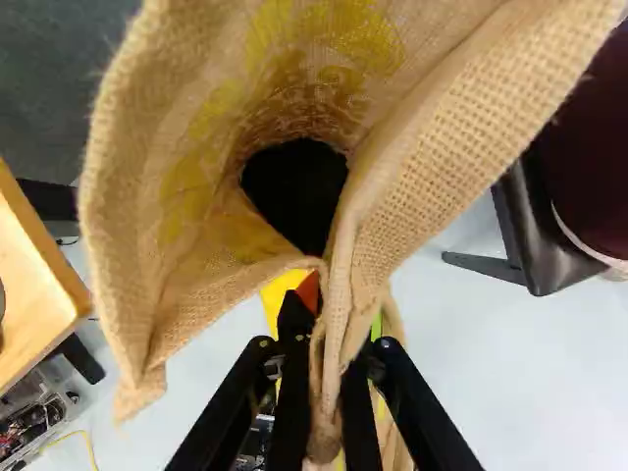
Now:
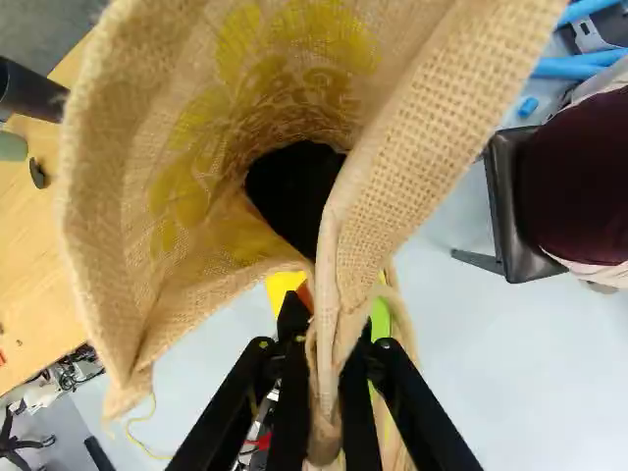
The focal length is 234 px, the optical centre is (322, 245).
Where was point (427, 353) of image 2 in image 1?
[429, 381]
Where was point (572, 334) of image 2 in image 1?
[587, 333]
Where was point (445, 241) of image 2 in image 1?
[437, 243]
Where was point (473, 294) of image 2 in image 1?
[473, 303]
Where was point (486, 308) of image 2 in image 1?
[490, 318]
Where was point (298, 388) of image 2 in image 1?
on the gripper
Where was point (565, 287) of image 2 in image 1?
hidden
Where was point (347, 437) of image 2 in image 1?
on the gripper
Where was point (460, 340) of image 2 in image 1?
[466, 359]
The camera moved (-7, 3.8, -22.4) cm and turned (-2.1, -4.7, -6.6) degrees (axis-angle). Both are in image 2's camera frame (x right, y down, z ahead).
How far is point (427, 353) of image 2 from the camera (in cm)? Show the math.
In image 1: (429, 381)
Lens distortion: small
Without the rotation = (429, 381) rotated by (2.1, 4.7, 6.6) degrees = (434, 387)
Parallax in y = 387 − 353 = 34 px
Pixels from centre = 387 − 245 = 142 px
Depth = (focal length × move down − pixels from centre × move ahead) ÷ parallax = (234 × 3.8 − 142 × (-22.4)) ÷ 34 = (889.2 − (-3180.8)) ÷ 34 = 4070 ÷ 34 = 119.7 cm
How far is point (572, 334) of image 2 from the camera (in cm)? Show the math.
In image 1: (587, 333)
Lens distortion: too large to triangulate
Depth by eye ≈ 107.1 cm
